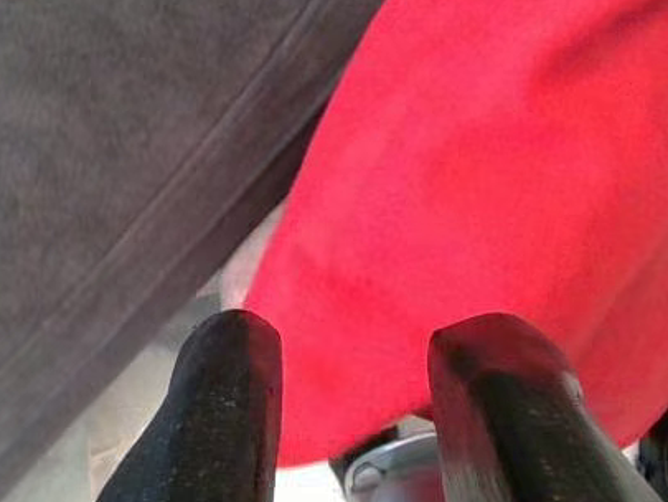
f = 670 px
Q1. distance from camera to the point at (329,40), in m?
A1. 0.280 metres

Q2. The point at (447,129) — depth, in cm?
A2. 20.1 centimetres

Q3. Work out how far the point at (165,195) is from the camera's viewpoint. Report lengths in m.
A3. 0.287 metres

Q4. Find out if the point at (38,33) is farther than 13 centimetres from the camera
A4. Yep

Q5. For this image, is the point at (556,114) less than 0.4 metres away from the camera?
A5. Yep

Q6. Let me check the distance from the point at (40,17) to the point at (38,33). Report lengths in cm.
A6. 0.6 centimetres

